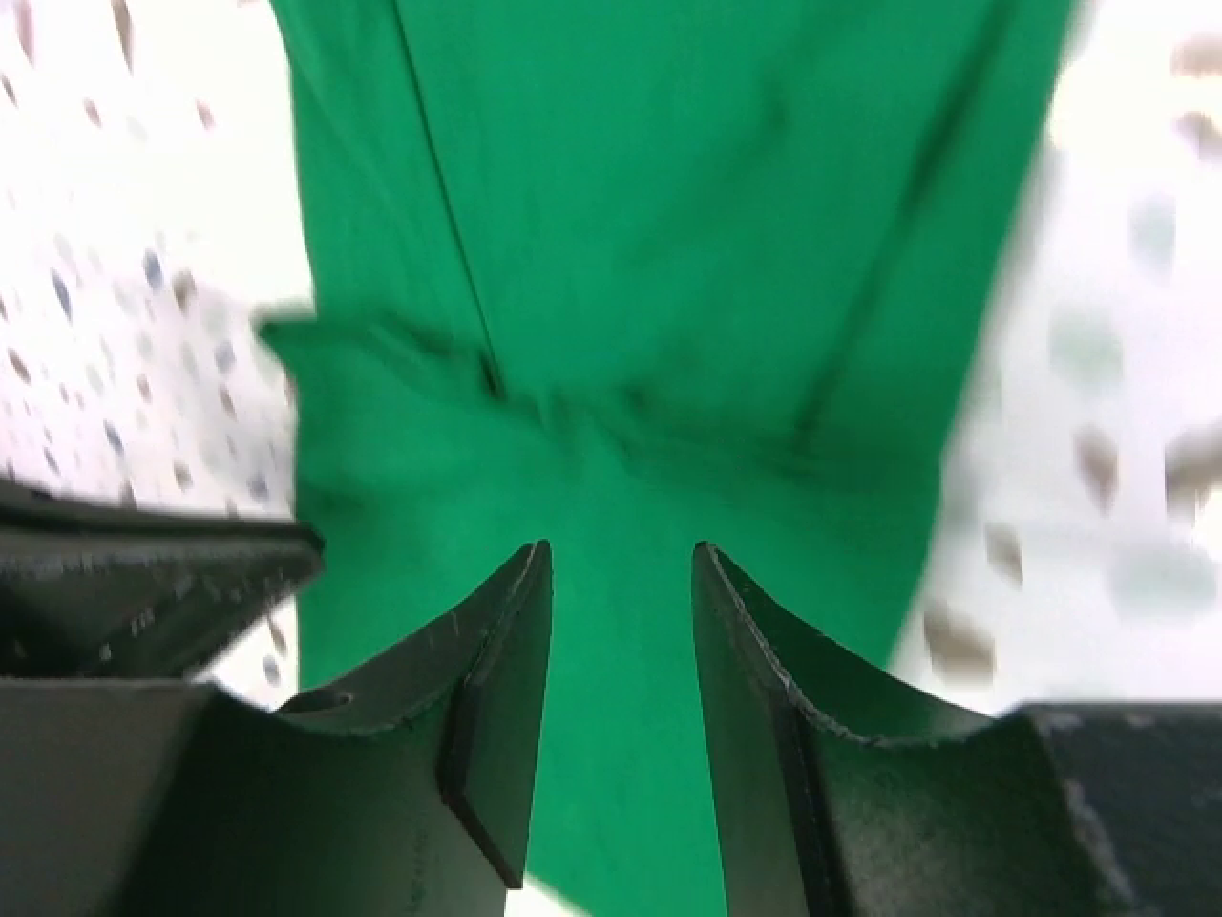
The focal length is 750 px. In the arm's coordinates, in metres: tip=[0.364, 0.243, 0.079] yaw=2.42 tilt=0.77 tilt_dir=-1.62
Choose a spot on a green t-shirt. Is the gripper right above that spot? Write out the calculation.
Green t-shirt: at (655, 256)
Spot straight below the gripper: (738, 482)
Error right in the image ≈ -0.023 m
Error up in the image ≈ 0.057 m
Image right, in the arm's axes = (cos(yaw), sin(yaw)) = (cos(2.42), sin(2.42)) = (-0.751, 0.661)
Image up, in the arm's axes = (-sin(yaw), cos(yaw)) = (-0.661, -0.751)
Move = error right × image right + error up × image up = -0.023 × (-0.751, 0.661) + 0.057 × (-0.661, -0.751) = (-0.020, -0.058) m
Goal = tip + move = (0.364, 0.243) + (-0.020, -0.058) = (0.344, 0.185) m
Distance to move = √((-0.020)² + (-0.058)²) = 0.061 m
Lined up (within 0.02 m)? 0.061 ≥ 0.02, so no
